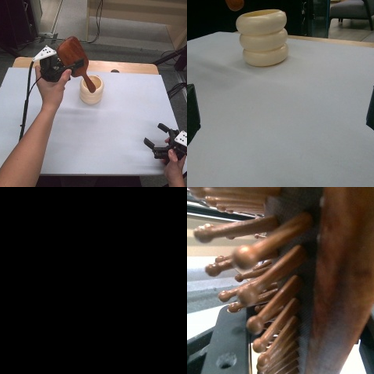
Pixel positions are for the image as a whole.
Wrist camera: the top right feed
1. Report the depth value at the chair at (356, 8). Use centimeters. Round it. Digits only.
298
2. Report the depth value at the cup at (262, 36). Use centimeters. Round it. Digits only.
33
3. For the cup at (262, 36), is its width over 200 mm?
No
